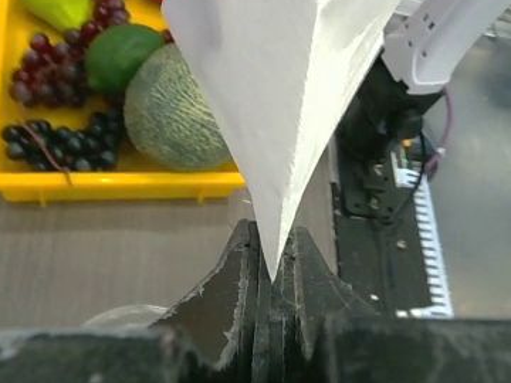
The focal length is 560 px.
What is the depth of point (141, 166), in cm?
56.9
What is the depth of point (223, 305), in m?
0.087
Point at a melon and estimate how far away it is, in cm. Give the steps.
Pixel: (172, 126)
Opposite edges: (142, 67), (193, 169)
Apparent span = √((193 - 142)² + (169 - 67)²) = 114 px
Physical span ≈ 9.9 cm
Depth = focal length × physical span / apparent span = 560 × 9.9 / 114 = 48.6 cm
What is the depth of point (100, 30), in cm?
60.5
